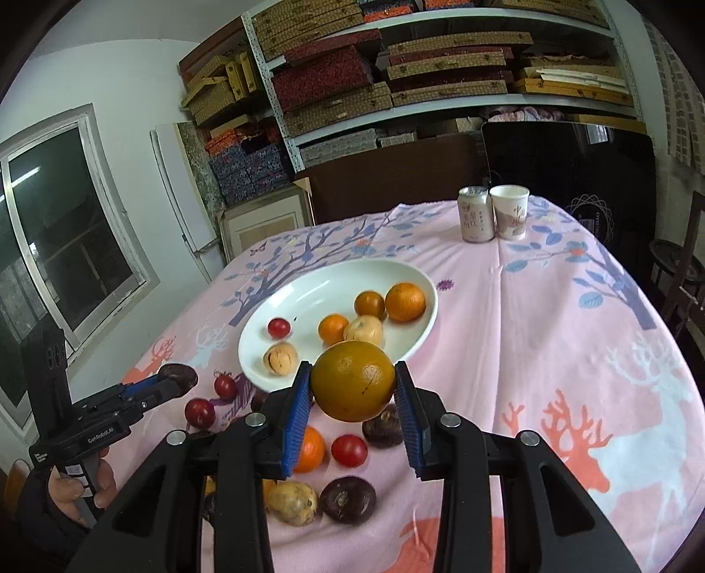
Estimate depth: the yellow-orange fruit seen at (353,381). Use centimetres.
10

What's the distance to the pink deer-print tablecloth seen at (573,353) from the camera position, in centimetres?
20

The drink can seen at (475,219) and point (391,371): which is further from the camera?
drink can seen at (475,219)

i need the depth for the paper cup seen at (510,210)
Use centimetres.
38

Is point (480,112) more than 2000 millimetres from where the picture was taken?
no

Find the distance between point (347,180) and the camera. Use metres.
1.23

